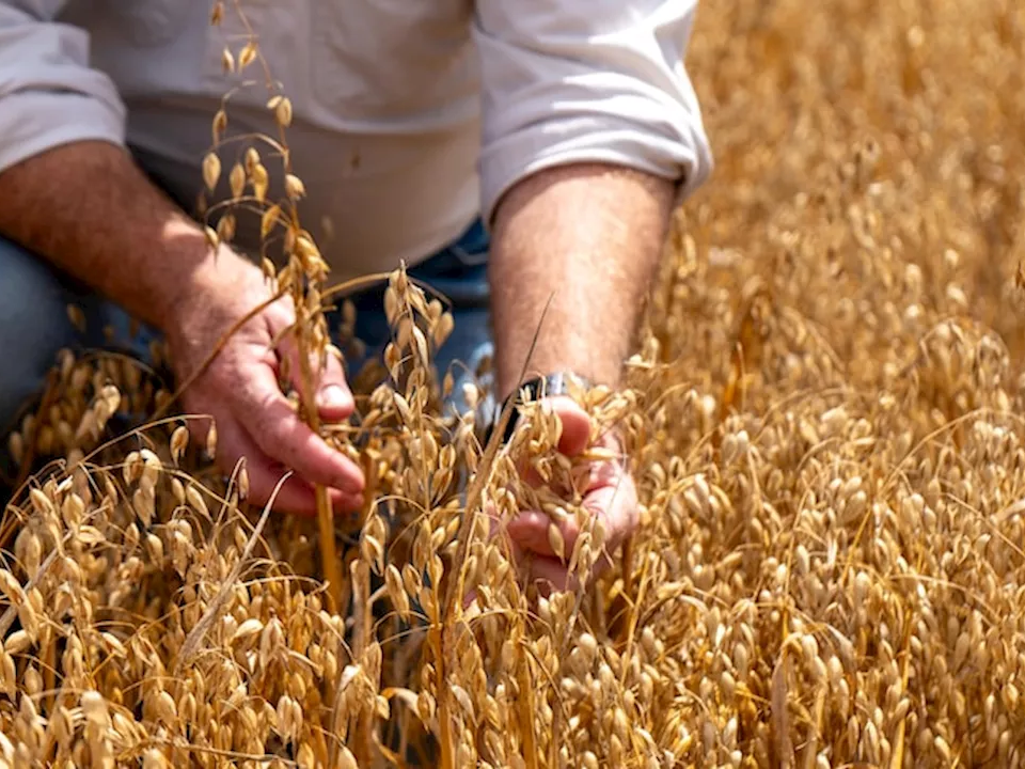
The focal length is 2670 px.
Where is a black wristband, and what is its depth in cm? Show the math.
Pixel: (533, 394)
Endpoints: (481, 436), (570, 373)
Size in pixels = sqrt((570 - 481)**2 + (436 - 373)**2) = 109 px
Physical size ~ 5.9 cm
Distance = focal length * physical size / size in pixels = 2670 * 5.9 / 109 = 144.5 cm
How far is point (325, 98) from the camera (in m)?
1.734
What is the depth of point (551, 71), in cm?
159.1
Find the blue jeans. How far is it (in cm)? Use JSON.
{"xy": [24, 325], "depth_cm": 165.1}
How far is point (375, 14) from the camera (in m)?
1.698
